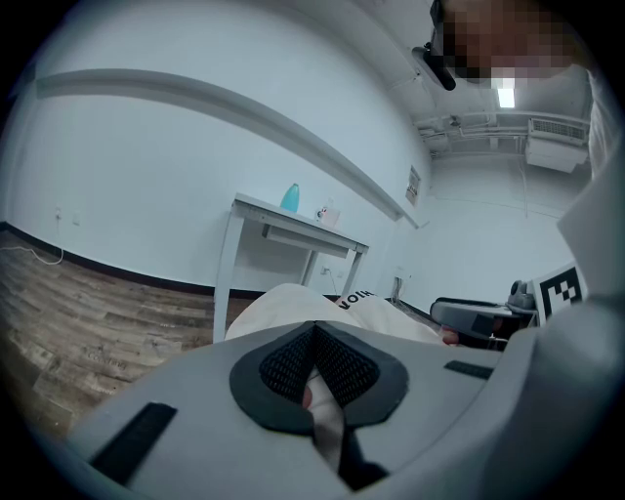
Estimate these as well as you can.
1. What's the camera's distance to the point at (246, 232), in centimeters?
Its depth is about 103.9 centimeters.
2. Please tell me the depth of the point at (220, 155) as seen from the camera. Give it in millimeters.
840 millimeters.
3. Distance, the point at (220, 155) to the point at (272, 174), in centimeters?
approx 41.1 centimeters
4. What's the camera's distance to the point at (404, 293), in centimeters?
Approximately 225.1 centimeters.
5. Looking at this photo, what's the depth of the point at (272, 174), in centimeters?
Somewhere near 105.7 centimeters.
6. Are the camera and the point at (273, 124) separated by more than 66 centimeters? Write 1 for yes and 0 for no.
1
